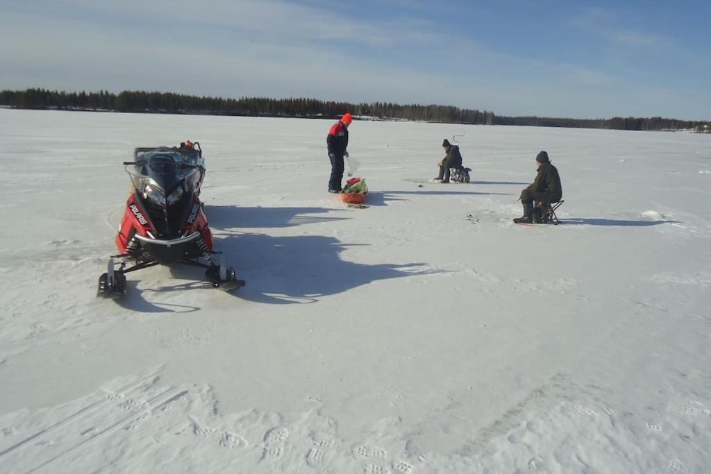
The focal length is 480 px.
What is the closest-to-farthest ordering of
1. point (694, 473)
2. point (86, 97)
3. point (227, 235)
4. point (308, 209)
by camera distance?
point (694, 473)
point (227, 235)
point (308, 209)
point (86, 97)

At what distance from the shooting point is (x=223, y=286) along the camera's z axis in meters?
4.59

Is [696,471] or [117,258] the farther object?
[117,258]

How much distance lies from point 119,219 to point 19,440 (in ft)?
17.2

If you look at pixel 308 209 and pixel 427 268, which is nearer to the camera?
pixel 427 268

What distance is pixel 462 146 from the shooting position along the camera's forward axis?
2597 cm

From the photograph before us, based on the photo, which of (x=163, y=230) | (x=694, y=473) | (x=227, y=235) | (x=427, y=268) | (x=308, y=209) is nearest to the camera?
(x=694, y=473)

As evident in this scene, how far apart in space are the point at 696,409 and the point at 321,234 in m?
4.87

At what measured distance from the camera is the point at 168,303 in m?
4.41

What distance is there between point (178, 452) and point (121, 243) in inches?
125

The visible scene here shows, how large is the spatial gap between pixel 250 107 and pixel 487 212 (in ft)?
246

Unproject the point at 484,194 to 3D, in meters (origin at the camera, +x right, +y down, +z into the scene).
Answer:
(2.92, -0.96, 10.96)

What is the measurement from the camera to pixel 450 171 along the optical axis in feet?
40.9

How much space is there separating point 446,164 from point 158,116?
43961 millimetres

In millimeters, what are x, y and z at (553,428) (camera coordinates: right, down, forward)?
(1179, 1139, 2875)

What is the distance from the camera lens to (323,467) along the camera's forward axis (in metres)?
2.51

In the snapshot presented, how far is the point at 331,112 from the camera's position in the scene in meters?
79.8

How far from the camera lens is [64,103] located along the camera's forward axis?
66438 mm

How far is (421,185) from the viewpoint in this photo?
11805mm

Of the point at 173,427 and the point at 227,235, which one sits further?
the point at 227,235

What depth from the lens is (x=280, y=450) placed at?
8.57 ft

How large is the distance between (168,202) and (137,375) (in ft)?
6.74

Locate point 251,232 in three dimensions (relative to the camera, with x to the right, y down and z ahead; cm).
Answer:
(-151, -6, 699)
